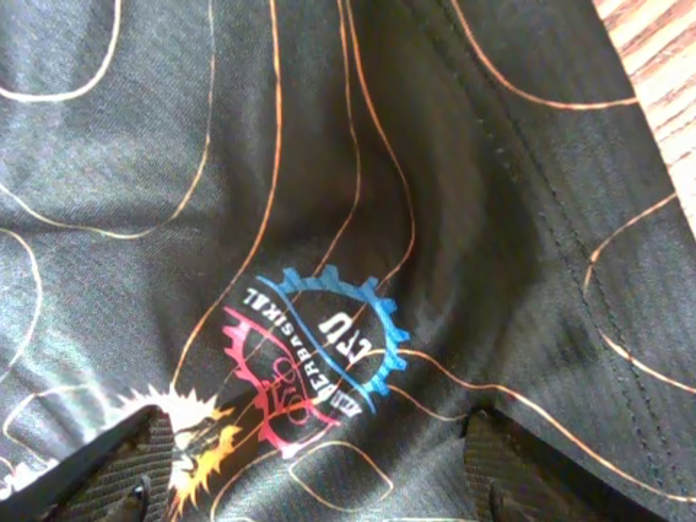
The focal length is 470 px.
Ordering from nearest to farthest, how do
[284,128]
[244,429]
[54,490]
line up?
1. [54,490]
2. [284,128]
3. [244,429]

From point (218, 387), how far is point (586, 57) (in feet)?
0.299

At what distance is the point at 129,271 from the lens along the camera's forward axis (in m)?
0.092

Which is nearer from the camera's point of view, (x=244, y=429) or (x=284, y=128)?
(x=284, y=128)

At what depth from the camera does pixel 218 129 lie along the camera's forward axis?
78 millimetres

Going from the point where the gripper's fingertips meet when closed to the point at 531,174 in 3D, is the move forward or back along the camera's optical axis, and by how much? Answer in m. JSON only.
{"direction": "back", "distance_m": 0.017}

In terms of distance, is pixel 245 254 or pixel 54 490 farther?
pixel 245 254

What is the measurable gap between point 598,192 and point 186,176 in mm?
70

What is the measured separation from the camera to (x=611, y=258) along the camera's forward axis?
83 millimetres

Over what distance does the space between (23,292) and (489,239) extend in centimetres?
9.5

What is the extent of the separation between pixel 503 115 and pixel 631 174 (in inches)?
0.88

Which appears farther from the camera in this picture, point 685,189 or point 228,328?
point 228,328

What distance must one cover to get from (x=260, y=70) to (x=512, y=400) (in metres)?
0.078

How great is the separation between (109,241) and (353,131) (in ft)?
0.172

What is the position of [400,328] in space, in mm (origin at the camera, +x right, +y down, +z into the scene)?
(10, 13, 92)

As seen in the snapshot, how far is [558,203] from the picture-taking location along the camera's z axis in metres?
0.079

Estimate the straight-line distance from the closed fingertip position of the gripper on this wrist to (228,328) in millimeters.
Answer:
28

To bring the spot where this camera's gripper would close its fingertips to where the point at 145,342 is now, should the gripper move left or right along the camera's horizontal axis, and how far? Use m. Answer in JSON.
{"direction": "left", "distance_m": 0.037}

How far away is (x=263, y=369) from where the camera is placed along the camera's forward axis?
100mm

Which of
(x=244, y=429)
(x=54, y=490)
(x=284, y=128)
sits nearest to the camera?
(x=54, y=490)

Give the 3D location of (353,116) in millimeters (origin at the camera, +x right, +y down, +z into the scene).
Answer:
(1, -23, 77)

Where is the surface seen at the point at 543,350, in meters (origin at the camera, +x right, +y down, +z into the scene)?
(0.036, 0.017, 0.090)

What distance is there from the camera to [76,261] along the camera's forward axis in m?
0.092

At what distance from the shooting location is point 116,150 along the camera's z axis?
0.081m

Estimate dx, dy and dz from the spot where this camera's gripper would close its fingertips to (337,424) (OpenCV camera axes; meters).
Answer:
(0.004, 0.001, 0.009)

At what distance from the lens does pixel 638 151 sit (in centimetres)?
7.4

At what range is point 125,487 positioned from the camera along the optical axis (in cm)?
7.2
